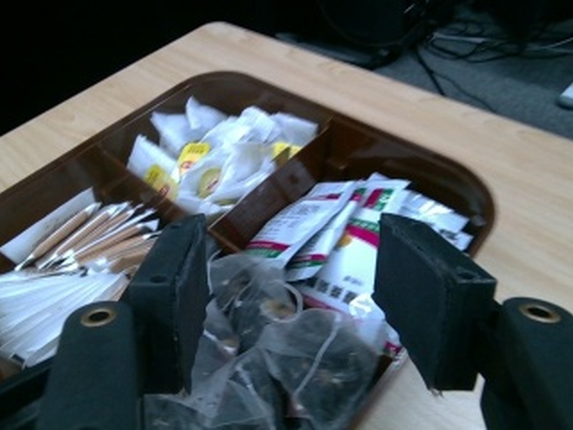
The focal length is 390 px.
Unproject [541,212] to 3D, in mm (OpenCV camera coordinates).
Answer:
(184, -2, 294)

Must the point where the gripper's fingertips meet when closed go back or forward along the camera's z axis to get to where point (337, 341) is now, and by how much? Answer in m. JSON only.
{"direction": "forward", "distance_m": 0.066}

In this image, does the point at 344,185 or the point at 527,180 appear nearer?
the point at 344,185

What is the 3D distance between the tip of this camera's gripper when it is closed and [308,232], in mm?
119

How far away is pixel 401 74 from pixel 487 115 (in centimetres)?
131.6

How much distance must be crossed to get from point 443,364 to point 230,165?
21.5cm

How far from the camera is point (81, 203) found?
0.877ft

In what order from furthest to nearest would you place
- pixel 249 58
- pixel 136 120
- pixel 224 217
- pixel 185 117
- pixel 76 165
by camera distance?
pixel 249 58 > pixel 185 117 > pixel 136 120 > pixel 76 165 > pixel 224 217

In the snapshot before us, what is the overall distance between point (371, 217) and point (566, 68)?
1719 mm

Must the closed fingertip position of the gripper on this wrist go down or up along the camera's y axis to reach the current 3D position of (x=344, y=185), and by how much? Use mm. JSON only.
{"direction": "up", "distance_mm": 26}

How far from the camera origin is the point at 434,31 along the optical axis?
1702 millimetres

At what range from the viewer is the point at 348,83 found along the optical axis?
415 mm

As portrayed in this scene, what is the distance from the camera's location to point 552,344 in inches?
2.36

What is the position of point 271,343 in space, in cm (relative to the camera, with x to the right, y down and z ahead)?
(-0.7, 6.0, 18.3)

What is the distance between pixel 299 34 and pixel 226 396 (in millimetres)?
1644

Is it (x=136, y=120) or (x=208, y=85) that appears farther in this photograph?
(x=208, y=85)

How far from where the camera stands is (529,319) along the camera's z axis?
65 millimetres

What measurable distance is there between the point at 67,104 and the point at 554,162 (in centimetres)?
48.0

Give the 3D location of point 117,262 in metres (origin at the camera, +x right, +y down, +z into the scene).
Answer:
(-0.097, 0.027, 0.216)

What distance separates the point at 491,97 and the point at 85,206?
60.22 inches

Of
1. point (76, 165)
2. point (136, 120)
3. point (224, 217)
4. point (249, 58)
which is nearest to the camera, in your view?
point (224, 217)

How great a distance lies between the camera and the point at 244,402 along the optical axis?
170 millimetres

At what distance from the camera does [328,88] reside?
1.347 ft

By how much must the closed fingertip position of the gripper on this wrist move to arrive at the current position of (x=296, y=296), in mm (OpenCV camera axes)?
(4, 35, 85)

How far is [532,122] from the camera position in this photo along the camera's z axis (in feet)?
4.431

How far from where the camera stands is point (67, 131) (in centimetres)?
39.0
